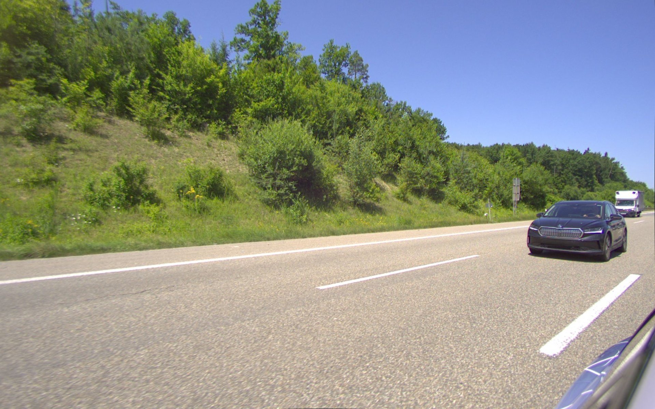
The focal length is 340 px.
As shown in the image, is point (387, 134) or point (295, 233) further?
point (387, 134)

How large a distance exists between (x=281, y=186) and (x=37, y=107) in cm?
1209

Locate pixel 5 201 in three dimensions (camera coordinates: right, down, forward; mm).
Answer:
(-11302, 24, 12042)

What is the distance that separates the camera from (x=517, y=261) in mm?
8558

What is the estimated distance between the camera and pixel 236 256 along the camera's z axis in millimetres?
9094

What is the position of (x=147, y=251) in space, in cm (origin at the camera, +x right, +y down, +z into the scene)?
(-511, 144, 988)

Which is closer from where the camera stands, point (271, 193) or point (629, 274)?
point (629, 274)

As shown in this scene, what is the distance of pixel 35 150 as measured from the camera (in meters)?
15.3

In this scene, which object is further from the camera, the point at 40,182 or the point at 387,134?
the point at 387,134

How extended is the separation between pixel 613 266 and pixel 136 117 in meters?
22.6

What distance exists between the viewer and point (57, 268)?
7.21 m

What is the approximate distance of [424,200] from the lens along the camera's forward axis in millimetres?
29973

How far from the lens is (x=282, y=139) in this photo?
1976cm

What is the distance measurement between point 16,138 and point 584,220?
2201 centimetres

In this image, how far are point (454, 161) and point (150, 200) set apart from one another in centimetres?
2950

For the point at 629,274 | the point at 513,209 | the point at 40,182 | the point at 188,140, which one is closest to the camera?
the point at 629,274

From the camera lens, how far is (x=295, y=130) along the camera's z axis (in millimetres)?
19958

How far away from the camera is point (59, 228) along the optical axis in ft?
40.0

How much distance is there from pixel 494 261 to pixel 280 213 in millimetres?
12351

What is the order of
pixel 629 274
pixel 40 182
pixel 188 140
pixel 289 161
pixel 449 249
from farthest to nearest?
pixel 188 140 → pixel 289 161 → pixel 40 182 → pixel 449 249 → pixel 629 274

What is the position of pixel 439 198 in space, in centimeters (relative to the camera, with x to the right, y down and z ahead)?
(1119, -24, 3253)

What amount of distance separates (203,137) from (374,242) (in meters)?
15.6

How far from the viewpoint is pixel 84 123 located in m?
18.1
